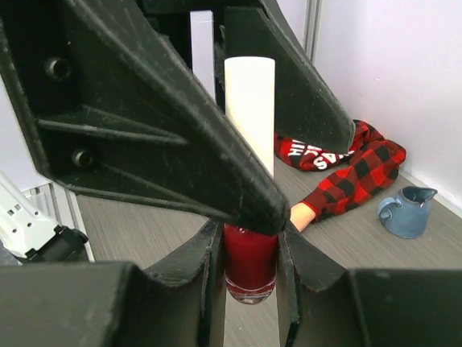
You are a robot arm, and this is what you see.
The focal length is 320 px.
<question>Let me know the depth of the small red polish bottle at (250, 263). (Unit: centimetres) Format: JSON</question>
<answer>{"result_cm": 11.0}</answer>
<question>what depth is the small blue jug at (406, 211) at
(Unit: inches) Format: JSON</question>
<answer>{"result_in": 24.1}</answer>
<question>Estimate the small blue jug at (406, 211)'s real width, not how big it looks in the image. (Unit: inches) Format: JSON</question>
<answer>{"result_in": 3.9}</answer>
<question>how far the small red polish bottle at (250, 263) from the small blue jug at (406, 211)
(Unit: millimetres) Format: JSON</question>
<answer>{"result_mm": 580}</answer>
